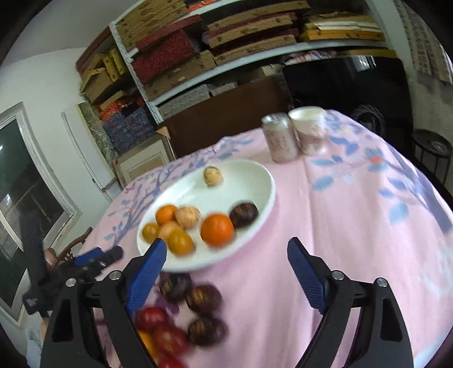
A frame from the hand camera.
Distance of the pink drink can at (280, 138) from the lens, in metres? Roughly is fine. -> 0.31m or so.
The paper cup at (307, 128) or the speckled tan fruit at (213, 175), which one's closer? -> Looks like the paper cup.
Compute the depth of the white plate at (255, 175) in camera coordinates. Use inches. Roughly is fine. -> 12in from the camera.
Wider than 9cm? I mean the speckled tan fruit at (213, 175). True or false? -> false
